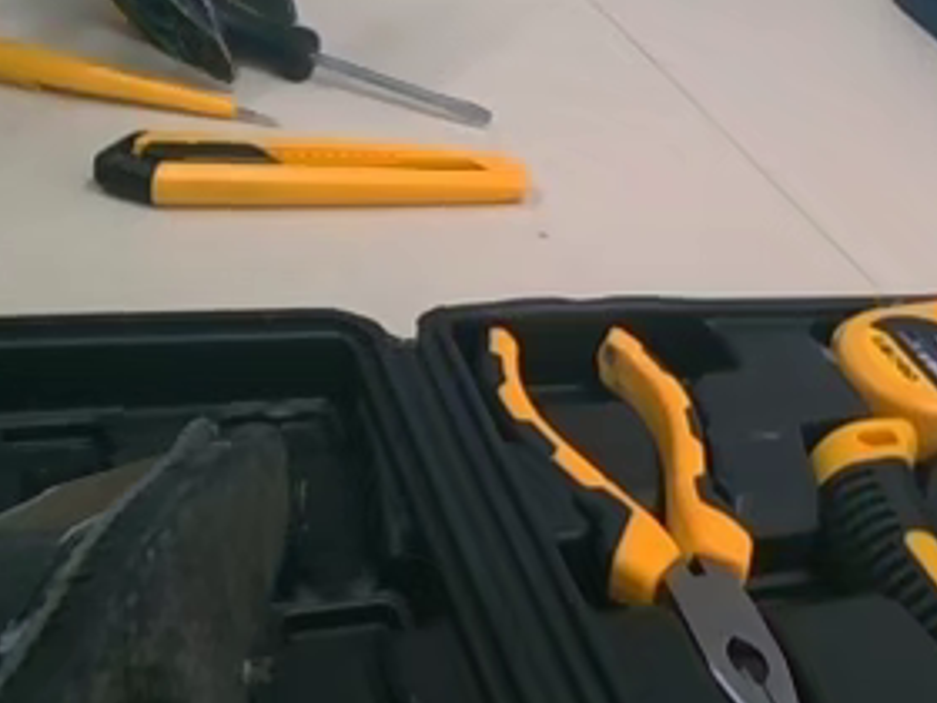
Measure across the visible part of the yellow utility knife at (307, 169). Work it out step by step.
Actual size ≈ 14.2 cm
Edge pixels: (95, 169), (523, 169)
Apparent size = 523 − 95 = 428 px
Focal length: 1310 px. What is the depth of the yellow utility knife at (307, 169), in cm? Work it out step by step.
Depth = focal length × actual size ÷ apparent size = 1310 × 14.2 ÷ 428 = 43.5 cm
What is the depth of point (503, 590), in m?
0.263
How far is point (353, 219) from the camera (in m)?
0.430
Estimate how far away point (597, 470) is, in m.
0.303
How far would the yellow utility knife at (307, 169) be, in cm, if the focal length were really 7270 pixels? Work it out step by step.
Depth = focal length × actual size ÷ apparent size = 7270 × 14.2 ÷ 428 = 241.2 cm
